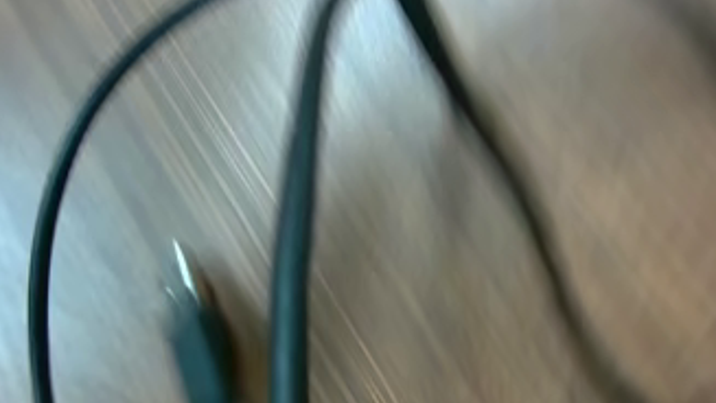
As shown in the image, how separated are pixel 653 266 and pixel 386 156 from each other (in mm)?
63

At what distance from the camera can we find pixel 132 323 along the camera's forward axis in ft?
0.577

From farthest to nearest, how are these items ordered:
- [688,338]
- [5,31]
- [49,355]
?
1. [5,31]
2. [49,355]
3. [688,338]

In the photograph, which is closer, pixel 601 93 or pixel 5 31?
pixel 601 93

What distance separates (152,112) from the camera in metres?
0.186

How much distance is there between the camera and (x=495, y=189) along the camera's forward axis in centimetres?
16.5

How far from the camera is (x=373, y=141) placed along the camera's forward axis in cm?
17.3

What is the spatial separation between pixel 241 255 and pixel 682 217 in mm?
99

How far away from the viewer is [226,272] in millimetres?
173

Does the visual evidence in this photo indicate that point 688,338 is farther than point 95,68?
No

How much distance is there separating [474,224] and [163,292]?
0.078 m

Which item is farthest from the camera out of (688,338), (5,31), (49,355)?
(5,31)

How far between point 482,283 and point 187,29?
0.102 meters

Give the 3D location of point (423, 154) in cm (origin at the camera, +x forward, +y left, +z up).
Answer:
(17.0, -1.5, 1.1)

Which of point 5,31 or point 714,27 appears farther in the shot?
point 5,31

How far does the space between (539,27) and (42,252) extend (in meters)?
0.139

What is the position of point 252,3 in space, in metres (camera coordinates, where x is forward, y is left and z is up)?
(0.187, 0.028, 0.052)

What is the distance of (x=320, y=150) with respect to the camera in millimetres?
175

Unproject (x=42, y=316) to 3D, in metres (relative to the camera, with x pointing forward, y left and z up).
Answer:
(0.181, 0.084, -0.031)

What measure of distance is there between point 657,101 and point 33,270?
0.159 m

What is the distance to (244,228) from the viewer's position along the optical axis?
0.574 ft

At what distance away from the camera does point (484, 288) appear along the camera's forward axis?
16.1 centimetres

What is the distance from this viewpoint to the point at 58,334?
0.588 ft
